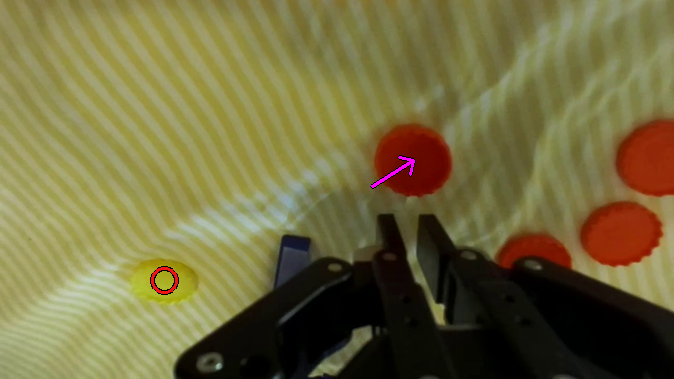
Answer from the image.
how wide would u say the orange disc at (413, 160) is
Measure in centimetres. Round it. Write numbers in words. three centimetres
